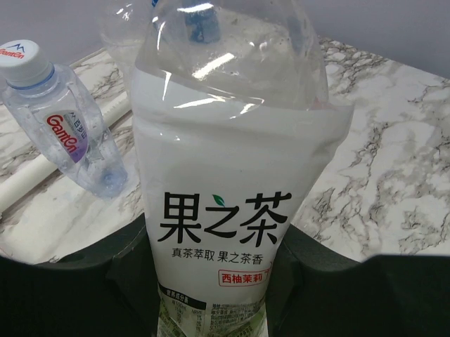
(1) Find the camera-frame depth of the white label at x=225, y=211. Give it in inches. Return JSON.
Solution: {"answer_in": 3.2}
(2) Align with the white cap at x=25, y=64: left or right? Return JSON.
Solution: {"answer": "left"}
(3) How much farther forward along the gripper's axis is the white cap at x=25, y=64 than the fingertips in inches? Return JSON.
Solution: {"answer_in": 3.7}
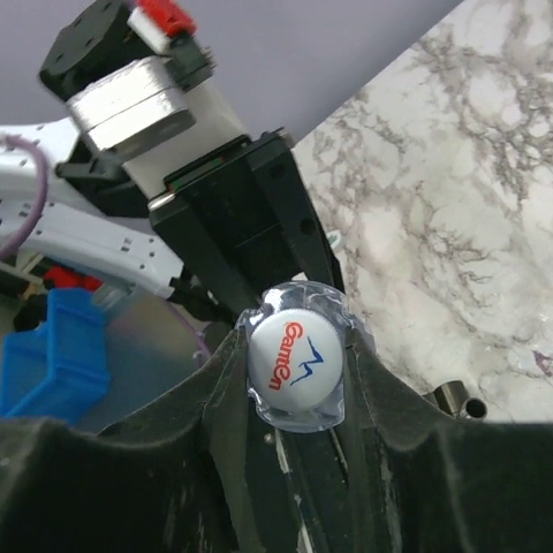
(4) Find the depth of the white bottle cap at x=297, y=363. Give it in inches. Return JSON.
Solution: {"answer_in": 5.2}
